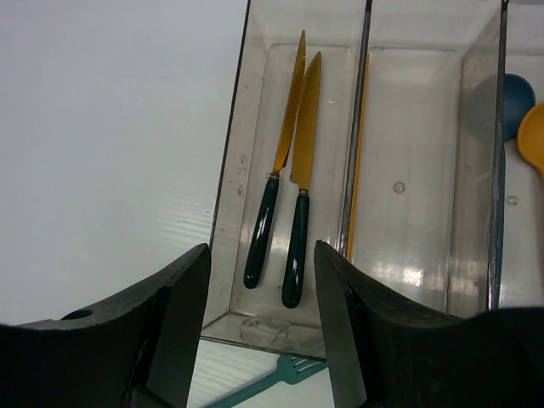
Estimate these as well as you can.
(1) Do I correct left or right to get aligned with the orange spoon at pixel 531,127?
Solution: right
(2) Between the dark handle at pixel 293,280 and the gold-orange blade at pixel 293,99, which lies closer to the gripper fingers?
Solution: the dark handle
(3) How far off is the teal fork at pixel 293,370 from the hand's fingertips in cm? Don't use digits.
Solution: thirteen centimetres
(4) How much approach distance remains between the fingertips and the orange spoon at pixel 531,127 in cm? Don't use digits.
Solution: eleven centimetres
